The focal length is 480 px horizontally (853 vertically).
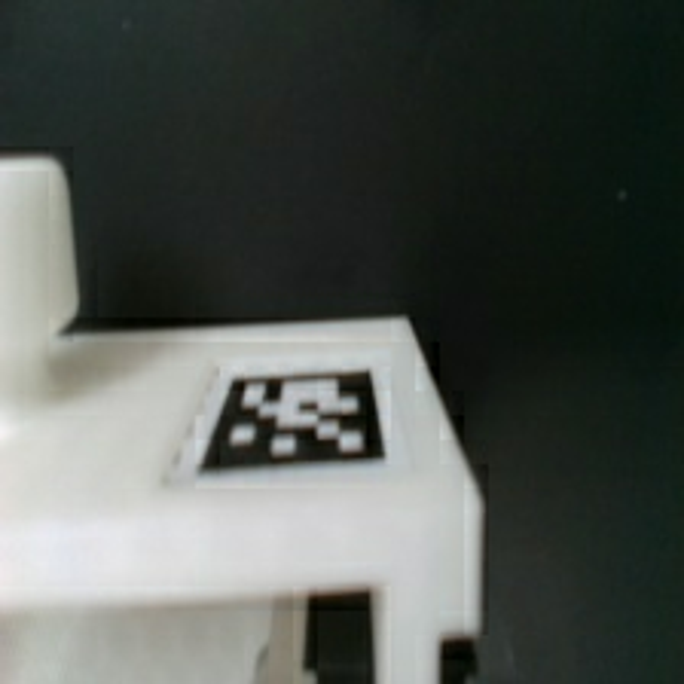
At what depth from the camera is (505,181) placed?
3.37 inches

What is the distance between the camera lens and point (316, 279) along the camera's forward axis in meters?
0.087

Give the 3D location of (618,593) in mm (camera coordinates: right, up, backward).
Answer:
(56, -30, -100)

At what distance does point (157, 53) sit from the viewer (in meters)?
0.081

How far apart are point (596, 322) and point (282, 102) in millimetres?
62

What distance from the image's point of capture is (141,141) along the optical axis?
3.26 inches

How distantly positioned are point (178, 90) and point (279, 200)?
2.0 centimetres

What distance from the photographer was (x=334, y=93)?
8.2 cm

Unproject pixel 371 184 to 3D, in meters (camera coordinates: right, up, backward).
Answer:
(0.004, 0.015, -0.085)

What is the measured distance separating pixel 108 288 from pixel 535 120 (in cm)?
7.7

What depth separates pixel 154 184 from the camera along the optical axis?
0.084 metres

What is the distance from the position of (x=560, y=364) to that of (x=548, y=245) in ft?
0.044

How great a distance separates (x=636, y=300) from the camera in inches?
3.52

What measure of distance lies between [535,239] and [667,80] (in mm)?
26

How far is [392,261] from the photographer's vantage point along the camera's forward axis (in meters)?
0.087

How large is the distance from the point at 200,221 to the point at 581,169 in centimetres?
6.8

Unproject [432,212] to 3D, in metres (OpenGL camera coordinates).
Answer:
(0.015, 0.013, -0.086)

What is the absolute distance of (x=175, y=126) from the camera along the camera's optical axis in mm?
83
